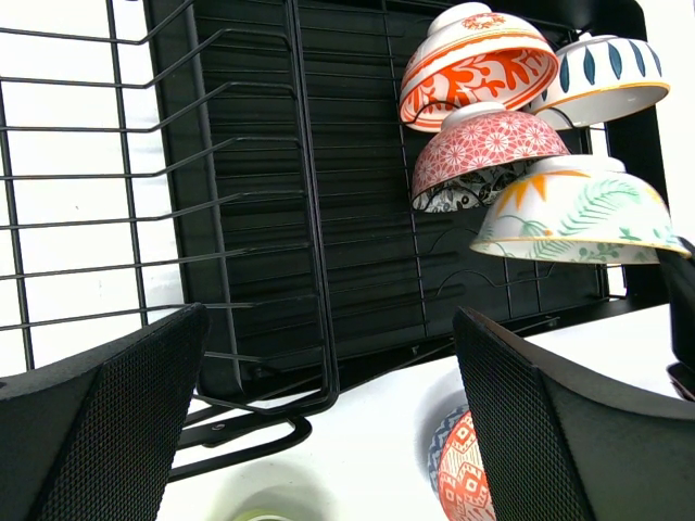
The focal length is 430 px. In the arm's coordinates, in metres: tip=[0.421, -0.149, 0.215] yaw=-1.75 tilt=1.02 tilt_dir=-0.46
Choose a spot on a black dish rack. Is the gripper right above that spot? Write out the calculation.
Black dish rack: at (298, 317)
Going straight down, the gripper lands at: (236, 303)
Error right in the picture ~ 0.048 m
Error up in the picture ~ -0.011 m
Picture right, in the arm's axes = (cos(yaw), sin(yaw)) = (cos(-1.75), sin(-1.75)) = (-0.178, -0.984)
Picture up, in the arm's axes = (-sin(yaw), cos(yaw)) = (0.984, -0.178)
Move = error right * picture right + error up * picture up = 0.048 * (-0.178, -0.984) + (-0.011) * (0.984, -0.178) = (-0.019, -0.045) m
Goal = tip + move = (0.421, -0.149) + (-0.019, -0.045) = (0.402, -0.194) m
Distance to move = sqrt((-0.019)**2 + (-0.045)**2) = 0.049 m
Lined up (within 0.02 m)? 0.049 >= 0.02, so no
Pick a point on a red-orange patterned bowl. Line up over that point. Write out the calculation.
Red-orange patterned bowl: at (479, 54)
Going straight down, the gripper lands at: (236, 303)
Error right in the picture ~ 0.123 m
Error up in the picture ~ 0.158 m
Picture right, in the arm's axes = (cos(yaw), sin(yaw)) = (cos(-1.75), sin(-1.75)) = (-0.178, -0.984)
Picture up, in the arm's axes = (-sin(yaw), cos(yaw)) = (0.984, -0.178)
Move = error right * picture right + error up * picture up = 0.123 * (-0.178, -0.984) + 0.158 * (0.984, -0.178) = (0.134, -0.149) m
Goal = tip + move = (0.421, -0.149) + (0.134, -0.149) = (0.555, -0.298) m
Distance to move = sqrt(0.134**2 + (-0.149)**2) = 0.200 m
Lined up to begin with (within 0.02 m)? 0.200 >= 0.02, so no
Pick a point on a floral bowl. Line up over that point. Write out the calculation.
Floral bowl: at (578, 208)
Going straight down, the gripper lands at: (236, 303)
Error right in the picture ~ 0.142 m
Error up in the picture ~ 0.053 m
Picture right, in the arm's axes = (cos(yaw), sin(yaw)) = (cos(-1.75), sin(-1.75)) = (-0.178, -0.984)
Picture up, in the arm's axes = (-sin(yaw), cos(yaw)) = (0.984, -0.178)
Move = error right * picture right + error up * picture up = 0.142 * (-0.178, -0.984) + 0.053 * (0.984, -0.178) = (0.027, -0.149) m
Goal = tip + move = (0.421, -0.149) + (0.027, -0.149) = (0.448, -0.298) m
Distance to move = sqrt(0.027**2 + (-0.149)**2) = 0.151 m
Lined up to begin with (within 0.02 m)? 0.151 >= 0.02, so no
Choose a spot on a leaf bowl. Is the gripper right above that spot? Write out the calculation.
Leaf bowl: at (609, 80)
Going straight down, the gripper lands at: (236, 303)
Error right in the picture ~ 0.244 m
Error up in the picture ~ 0.169 m
Picture right, in the arm's axes = (cos(yaw), sin(yaw)) = (cos(-1.75), sin(-1.75)) = (-0.178, -0.984)
Picture up, in the arm's axes = (-sin(yaw), cos(yaw)) = (0.984, -0.178)
Move = error right * picture right + error up * picture up = 0.244 * (-0.178, -0.984) + 0.169 * (0.984, -0.178) = (0.123, -0.270) m
Goal = tip + move = (0.421, -0.149) + (0.123, -0.270) = (0.544, -0.419) m
Distance to move = sqrt(0.123**2 + (-0.270)**2) = 0.297 m
Lined up (within 0.02 m)? 0.297 >= 0.02, so no
